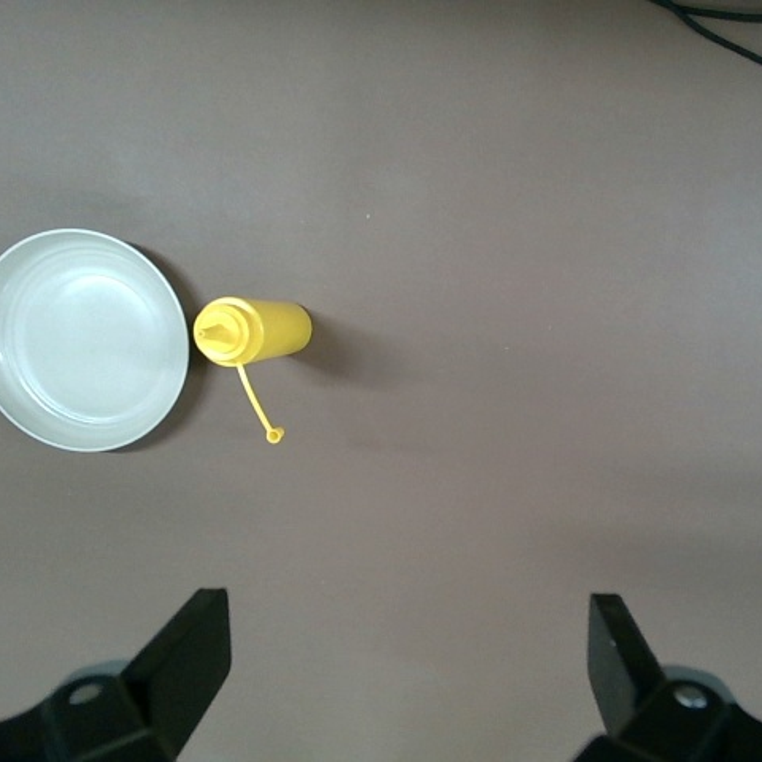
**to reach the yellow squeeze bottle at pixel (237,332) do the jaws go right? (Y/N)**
N

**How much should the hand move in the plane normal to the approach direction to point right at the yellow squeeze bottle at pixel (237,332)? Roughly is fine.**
left by 14 cm, up by 6 cm

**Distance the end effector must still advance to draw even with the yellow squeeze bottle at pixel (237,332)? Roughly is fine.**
28 cm

